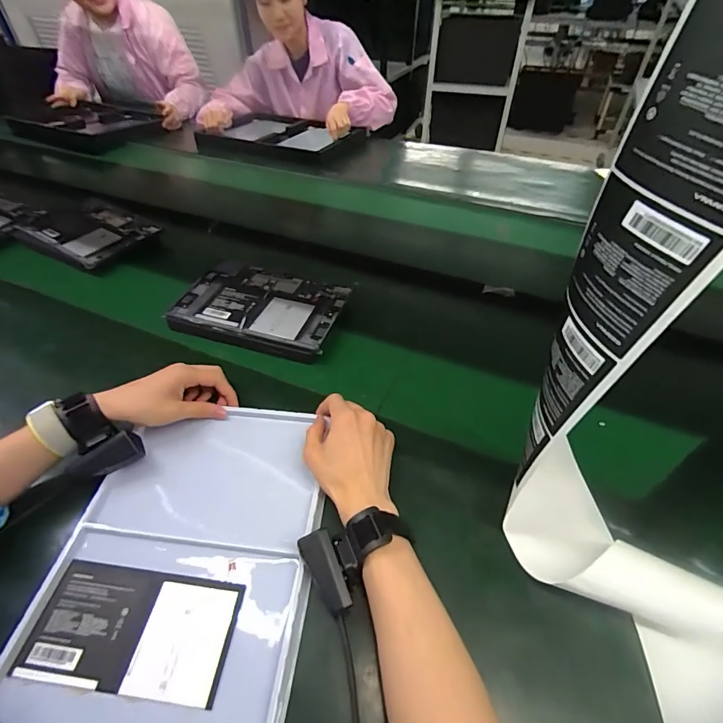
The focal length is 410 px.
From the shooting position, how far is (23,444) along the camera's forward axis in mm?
419

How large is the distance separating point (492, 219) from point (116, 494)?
0.88 meters

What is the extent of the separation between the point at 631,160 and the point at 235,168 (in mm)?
1164

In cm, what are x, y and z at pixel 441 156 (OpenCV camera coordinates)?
(23.4, -60.5, 122.8)

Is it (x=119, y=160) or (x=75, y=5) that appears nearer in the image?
(x=119, y=160)

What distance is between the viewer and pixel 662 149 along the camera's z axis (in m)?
0.21

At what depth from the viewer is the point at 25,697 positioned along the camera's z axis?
1.066 ft

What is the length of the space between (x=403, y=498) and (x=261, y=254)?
587mm

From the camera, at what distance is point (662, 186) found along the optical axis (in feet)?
0.70

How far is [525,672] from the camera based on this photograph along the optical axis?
357 mm

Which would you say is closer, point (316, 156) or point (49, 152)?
point (316, 156)

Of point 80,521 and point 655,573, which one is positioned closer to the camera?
point 655,573

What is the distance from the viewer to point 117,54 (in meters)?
1.57

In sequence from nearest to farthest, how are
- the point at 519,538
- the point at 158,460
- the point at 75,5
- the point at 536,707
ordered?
the point at 536,707 < the point at 519,538 < the point at 158,460 < the point at 75,5

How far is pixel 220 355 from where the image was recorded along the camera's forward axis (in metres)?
0.62

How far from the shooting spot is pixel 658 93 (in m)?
0.21

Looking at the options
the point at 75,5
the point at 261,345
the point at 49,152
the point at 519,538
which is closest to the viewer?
the point at 519,538

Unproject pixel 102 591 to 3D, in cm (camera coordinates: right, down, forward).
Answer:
(-24.0, 21.3, 37.9)

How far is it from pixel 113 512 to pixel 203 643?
0.17 metres

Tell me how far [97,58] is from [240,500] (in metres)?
1.95

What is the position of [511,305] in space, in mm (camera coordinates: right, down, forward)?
(247, -93, 687)

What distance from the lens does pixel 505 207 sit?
37.51 inches

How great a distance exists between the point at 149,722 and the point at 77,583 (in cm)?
14.2
